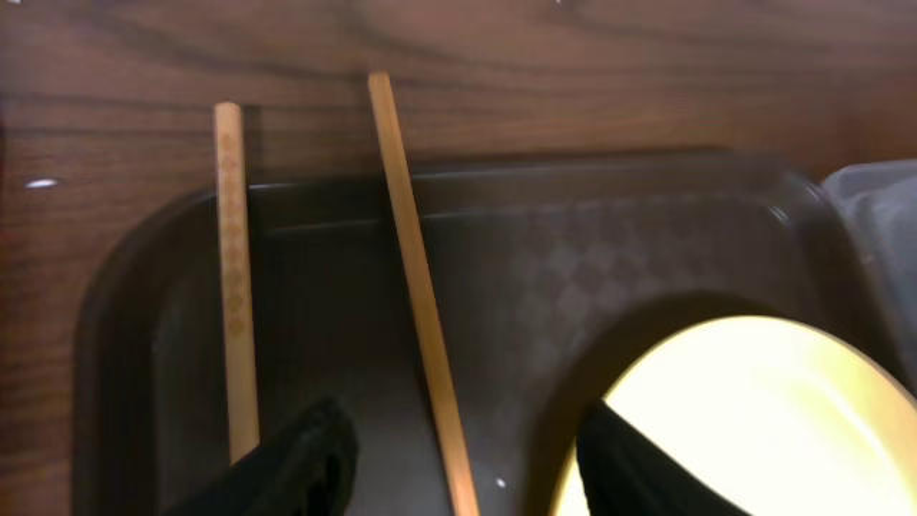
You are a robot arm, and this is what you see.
Operator: In the direction the gripper is pointing, how far off is the yellow plate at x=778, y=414? Answer in inches.
Robot: 2.7 inches
Operator: Where's the yellow plate relative to the claw, left or right?
Robot: right
